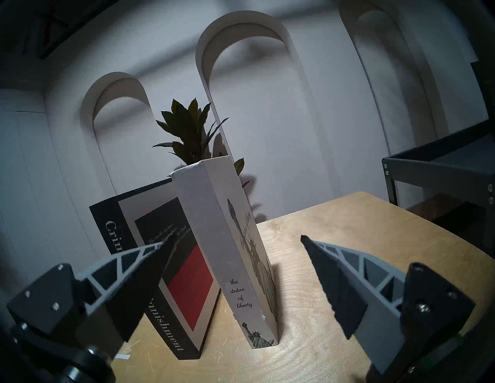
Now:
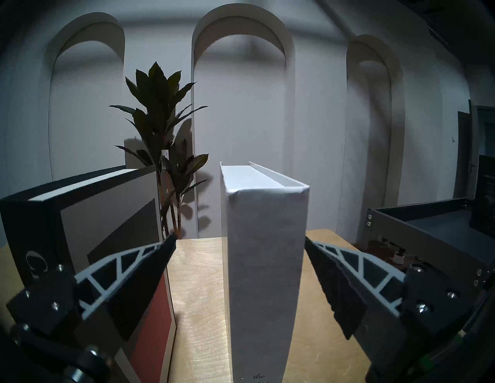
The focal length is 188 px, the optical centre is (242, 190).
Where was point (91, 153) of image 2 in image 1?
hidden
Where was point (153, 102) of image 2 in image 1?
[183, 131]
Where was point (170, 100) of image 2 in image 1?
[197, 125]
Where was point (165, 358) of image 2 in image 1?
[204, 304]
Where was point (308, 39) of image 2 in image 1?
[298, 19]
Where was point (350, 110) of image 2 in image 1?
[369, 66]
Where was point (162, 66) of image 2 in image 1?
[180, 100]
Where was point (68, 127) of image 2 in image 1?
[126, 173]
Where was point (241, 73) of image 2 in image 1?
[250, 75]
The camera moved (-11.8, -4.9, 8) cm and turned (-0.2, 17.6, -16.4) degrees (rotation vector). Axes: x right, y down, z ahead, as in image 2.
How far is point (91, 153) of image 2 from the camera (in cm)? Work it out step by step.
Match in image 1: hidden, so can't triangulate
Estimated depth: about 139.2 cm
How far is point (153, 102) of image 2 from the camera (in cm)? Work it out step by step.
Match in image 1: (183, 131)
Lens distortion: too large to triangulate
Estimated depth: about 98.6 cm
